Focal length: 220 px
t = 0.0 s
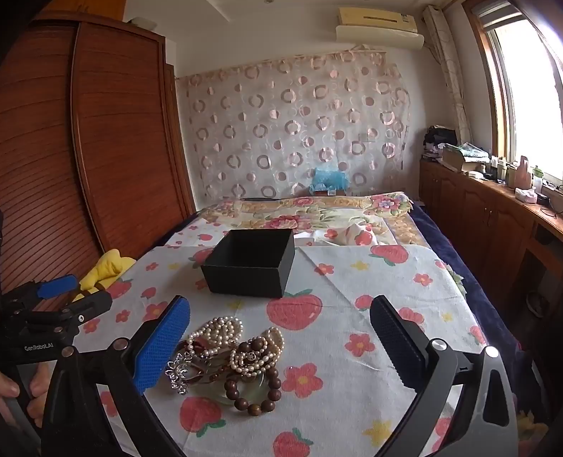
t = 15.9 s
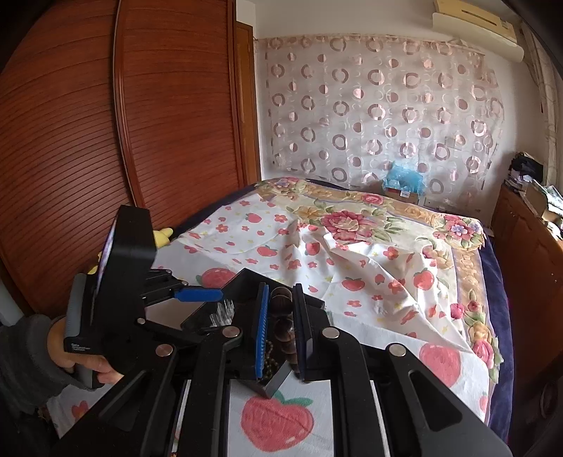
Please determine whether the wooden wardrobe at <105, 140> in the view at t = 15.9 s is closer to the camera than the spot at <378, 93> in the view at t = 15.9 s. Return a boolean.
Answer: true
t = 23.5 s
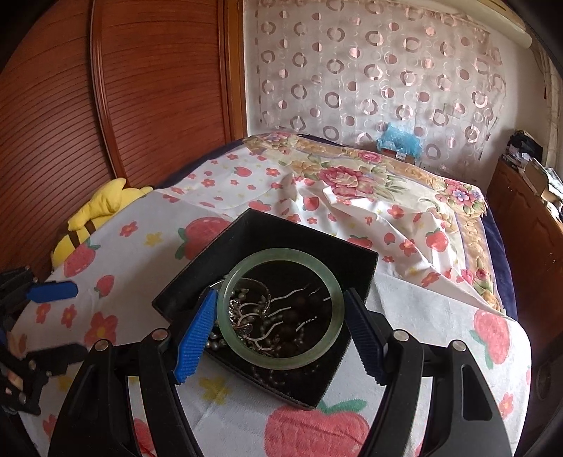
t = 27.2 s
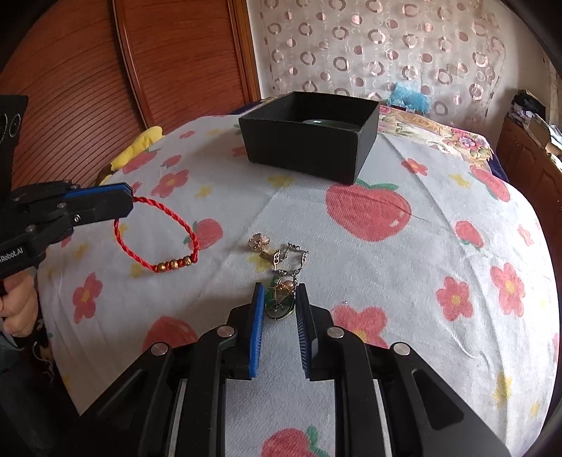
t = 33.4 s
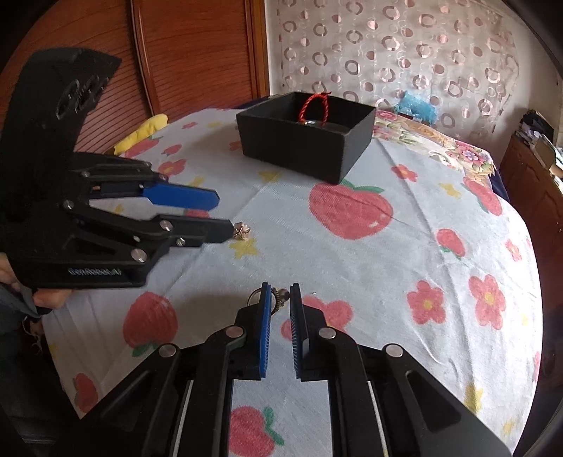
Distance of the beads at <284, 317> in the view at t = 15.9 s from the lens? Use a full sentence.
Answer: The beads at <284, 317> in the view at t = 15.9 s sits 0.12 metres from the camera.
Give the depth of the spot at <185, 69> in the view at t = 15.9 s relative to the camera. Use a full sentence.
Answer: In camera coordinates, the spot at <185, 69> in the view at t = 15.9 s has a depth of 0.74 metres.
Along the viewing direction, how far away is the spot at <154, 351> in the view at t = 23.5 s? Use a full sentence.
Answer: The camera is separated from the spot at <154, 351> in the view at t = 23.5 s by 0.06 metres.
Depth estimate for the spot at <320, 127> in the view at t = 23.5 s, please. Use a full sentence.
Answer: The camera is separated from the spot at <320, 127> in the view at t = 23.5 s by 1.80 metres.
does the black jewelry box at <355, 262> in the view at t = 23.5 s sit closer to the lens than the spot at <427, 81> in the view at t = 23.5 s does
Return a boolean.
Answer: true
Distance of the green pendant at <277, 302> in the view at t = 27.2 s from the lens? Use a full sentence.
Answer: The camera depth at the green pendant at <277, 302> in the view at t = 27.2 s is 0.13 metres.
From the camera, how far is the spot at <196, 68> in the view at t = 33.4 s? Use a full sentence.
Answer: The spot at <196, 68> in the view at t = 33.4 s appears at a camera distance of 0.75 metres.
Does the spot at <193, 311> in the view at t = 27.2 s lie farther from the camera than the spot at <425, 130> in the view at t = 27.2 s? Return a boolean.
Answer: false
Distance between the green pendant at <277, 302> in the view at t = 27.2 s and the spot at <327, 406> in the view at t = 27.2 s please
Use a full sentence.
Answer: The spot at <327, 406> in the view at t = 27.2 s lies at a distance from the green pendant at <277, 302> in the view at t = 27.2 s of about 0.07 metres.
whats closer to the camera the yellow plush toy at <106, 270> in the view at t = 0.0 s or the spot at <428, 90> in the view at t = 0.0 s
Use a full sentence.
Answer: Out of the yellow plush toy at <106, 270> in the view at t = 0.0 s and the spot at <428, 90> in the view at t = 0.0 s, closest to the camera is the yellow plush toy at <106, 270> in the view at t = 0.0 s.
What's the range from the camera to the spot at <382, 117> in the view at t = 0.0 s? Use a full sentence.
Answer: The spot at <382, 117> in the view at t = 0.0 s sits 1.75 metres from the camera.
